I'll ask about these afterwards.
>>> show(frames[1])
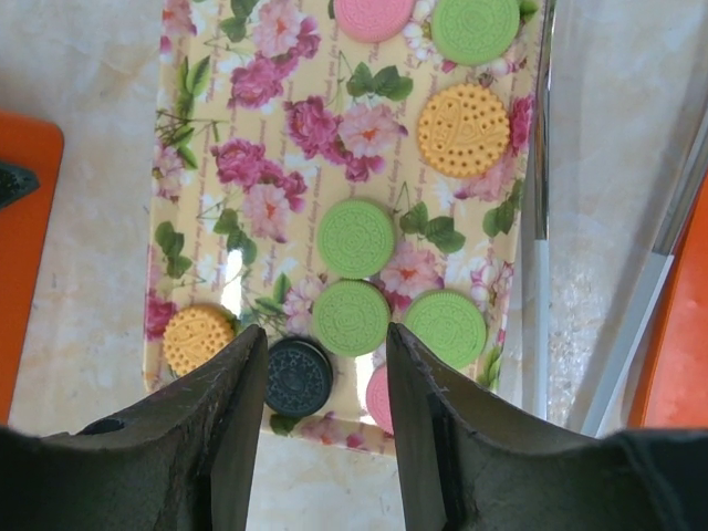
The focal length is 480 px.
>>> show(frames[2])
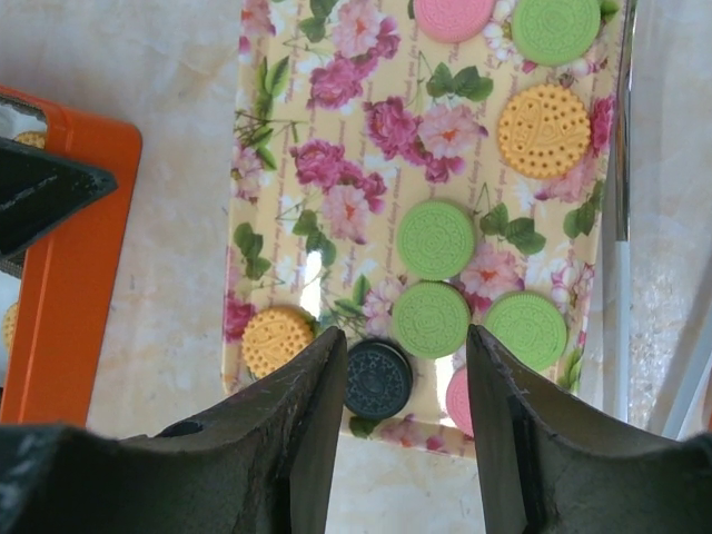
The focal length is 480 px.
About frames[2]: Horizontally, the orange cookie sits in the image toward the right.
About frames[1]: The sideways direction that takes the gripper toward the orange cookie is right.
